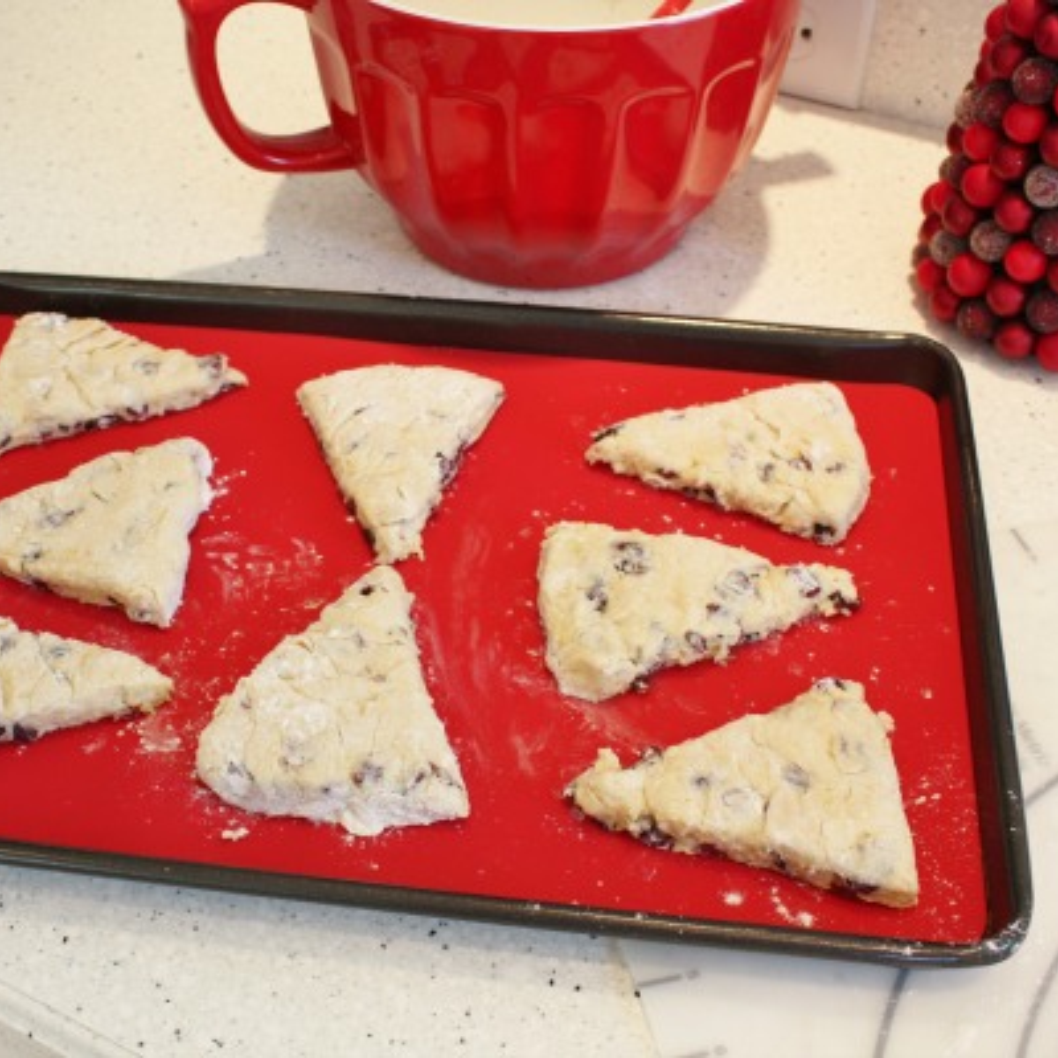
(1) How long is it, the triangular scone near (776, 794)? Use millimeters. Tell me briefly.
Solution: 109 millimetres end to end.
(2) Give me the depth of the red silicone baking mat near (458, 641). Use millimeters. Answer in a sentence.
Solution: The depth is 737 millimetres.
(3) how far apart the red silicone baking mat near (458, 641) and the triangular scone near (776, 794)
Use millimeters. Tell me briefly.
Solution: roughly 129 millimetres
